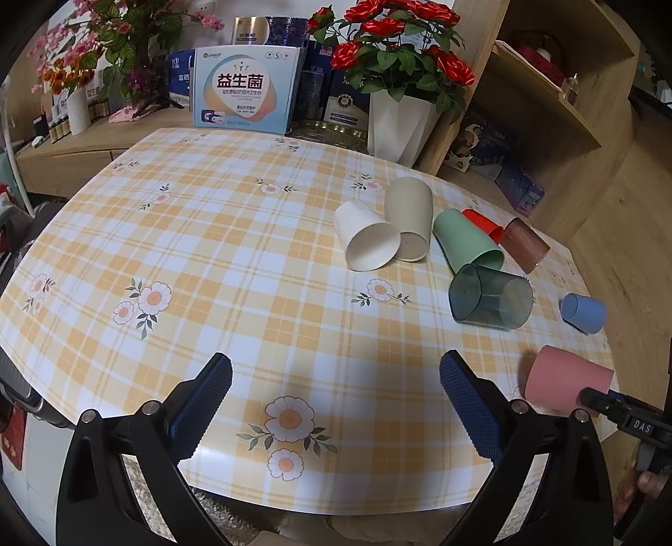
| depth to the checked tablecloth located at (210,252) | 26 centimeters |
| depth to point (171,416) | 6 centimeters |
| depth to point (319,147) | 49 centimeters |
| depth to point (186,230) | 27 centimeters |
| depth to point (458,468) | 17 centimeters |
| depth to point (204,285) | 23 centimeters |
